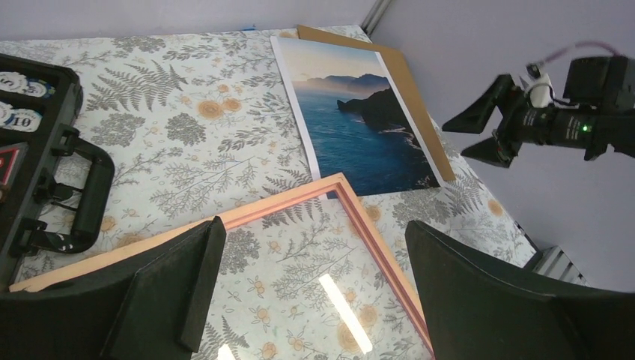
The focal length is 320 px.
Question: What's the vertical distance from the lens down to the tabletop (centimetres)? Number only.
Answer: 43.1

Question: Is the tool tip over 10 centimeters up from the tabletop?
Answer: Yes

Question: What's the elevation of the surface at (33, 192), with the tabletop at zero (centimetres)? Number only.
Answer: 5.2

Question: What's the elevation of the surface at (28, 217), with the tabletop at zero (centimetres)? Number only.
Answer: 4.3

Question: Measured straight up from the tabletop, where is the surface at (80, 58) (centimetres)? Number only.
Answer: 0.0

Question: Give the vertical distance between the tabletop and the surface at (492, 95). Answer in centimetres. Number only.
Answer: 21.2

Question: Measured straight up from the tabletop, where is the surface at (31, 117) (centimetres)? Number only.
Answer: 4.3

